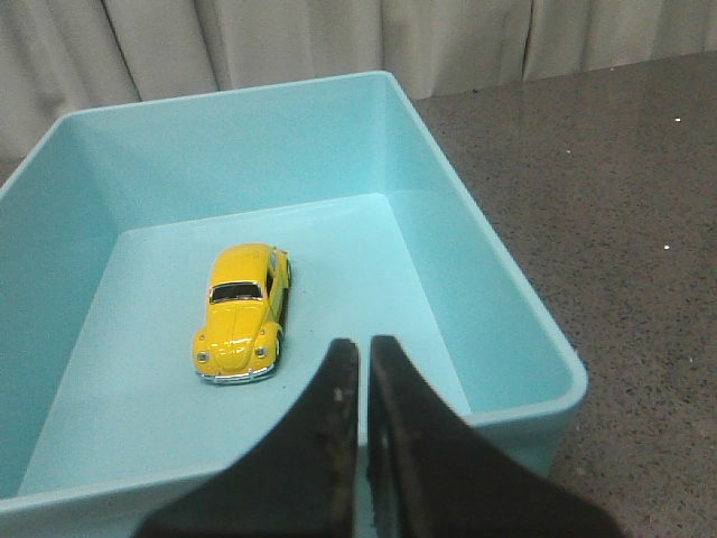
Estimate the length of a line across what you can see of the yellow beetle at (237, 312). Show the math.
Physical span: about 4.3 cm
Edge pixels: (206, 308), (280, 319)
Span in the image = sqrt((280 - 206)^2 + (319 - 308)^2) = 75 px
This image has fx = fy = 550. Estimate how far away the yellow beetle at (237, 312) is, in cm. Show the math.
Depth = focal length * physical span / span in the image = 550 * 4.3 / 75 = 31.5 cm
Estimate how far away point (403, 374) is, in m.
0.09
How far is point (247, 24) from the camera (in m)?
0.58
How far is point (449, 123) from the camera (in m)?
0.60
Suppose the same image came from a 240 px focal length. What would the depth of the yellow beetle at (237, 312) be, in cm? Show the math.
Depth = focal length * physical span / span in the image = 240 * 4.3 / 75 = 13.8 cm
